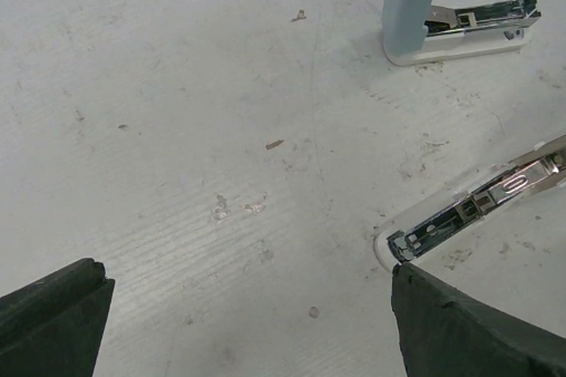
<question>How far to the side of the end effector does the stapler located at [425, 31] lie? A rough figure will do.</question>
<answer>4 inches right</answer>
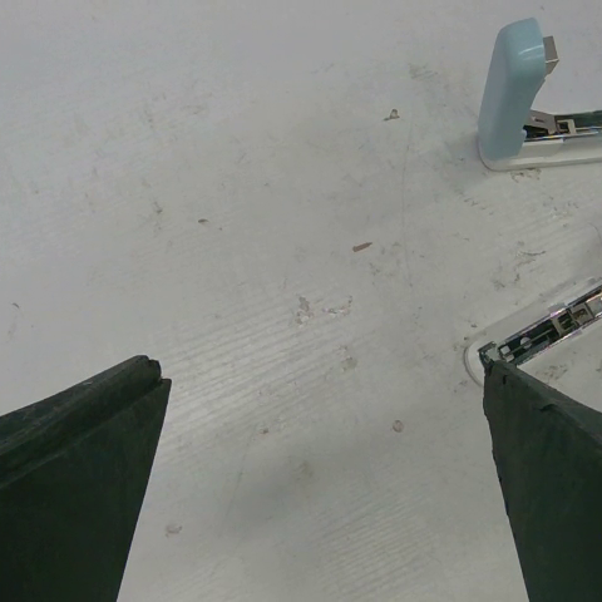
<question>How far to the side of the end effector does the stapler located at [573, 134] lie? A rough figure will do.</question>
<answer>6 inches right</answer>
